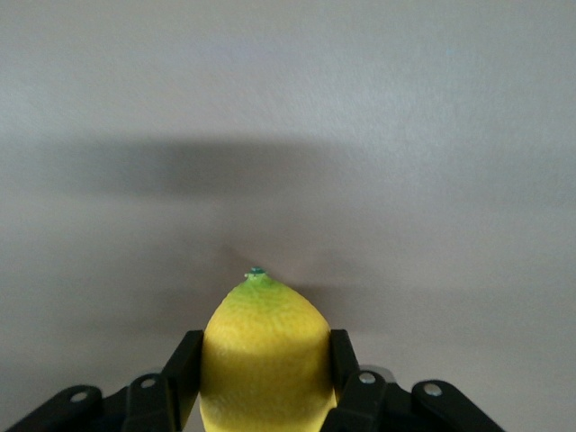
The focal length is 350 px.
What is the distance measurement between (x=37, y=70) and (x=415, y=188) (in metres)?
0.21

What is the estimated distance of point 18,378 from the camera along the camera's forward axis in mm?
220

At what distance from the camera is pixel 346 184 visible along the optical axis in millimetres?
189

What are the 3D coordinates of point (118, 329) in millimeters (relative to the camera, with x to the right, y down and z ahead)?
(-105, 69, 211)

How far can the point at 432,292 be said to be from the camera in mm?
200

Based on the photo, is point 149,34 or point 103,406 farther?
point 149,34

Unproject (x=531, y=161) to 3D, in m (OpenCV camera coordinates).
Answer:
(0.129, -0.030, 0.184)

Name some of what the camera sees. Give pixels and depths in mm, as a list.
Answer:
- lemon (264, 354): 128 mm

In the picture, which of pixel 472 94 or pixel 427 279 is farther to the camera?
pixel 427 279

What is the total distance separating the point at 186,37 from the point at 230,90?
0.03 m

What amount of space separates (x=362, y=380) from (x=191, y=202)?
129 mm

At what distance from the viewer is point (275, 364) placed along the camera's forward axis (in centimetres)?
12.7

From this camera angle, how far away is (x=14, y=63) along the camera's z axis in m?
0.18

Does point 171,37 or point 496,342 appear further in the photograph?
point 496,342

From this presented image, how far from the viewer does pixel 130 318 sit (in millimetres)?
209

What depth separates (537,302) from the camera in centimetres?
20.0

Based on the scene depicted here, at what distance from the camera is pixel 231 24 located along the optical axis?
17.5cm

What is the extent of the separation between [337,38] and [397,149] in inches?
2.54
